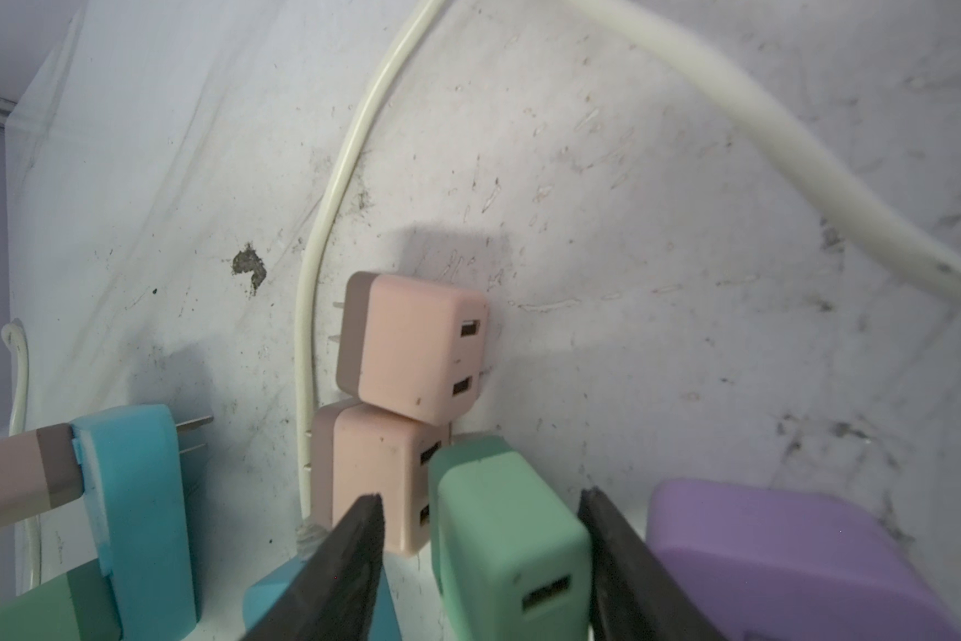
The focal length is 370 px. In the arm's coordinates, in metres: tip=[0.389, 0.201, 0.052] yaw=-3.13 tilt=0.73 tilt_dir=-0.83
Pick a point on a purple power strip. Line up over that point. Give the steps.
Purple power strip: at (791, 568)
Where the gripper would land: (474, 511)
Gap right in the image ≈ 0.063 m
Gap up in the image ≈ 0.003 m
Image right, in the arm's axes = (cos(yaw), sin(yaw)) = (cos(-3.13), sin(-3.13)) = (-1.000, -0.012)
Image up, in the arm's axes = (-sin(yaw), cos(yaw)) = (0.012, -1.000)
Move = gap right × image right + gap up × image up = 0.063 × (-1.000, -0.012) + 0.003 × (0.012, -1.000) = (-0.063, -0.004) m
Goal = tip + move = (0.389, 0.201) + (-0.063, -0.004) = (0.326, 0.197) m
Length of the move = √((-0.063)² + (-0.004)²) = 0.063 m
Lined up to begin with (within 0.02 m)? 0.063 ≥ 0.02, so no
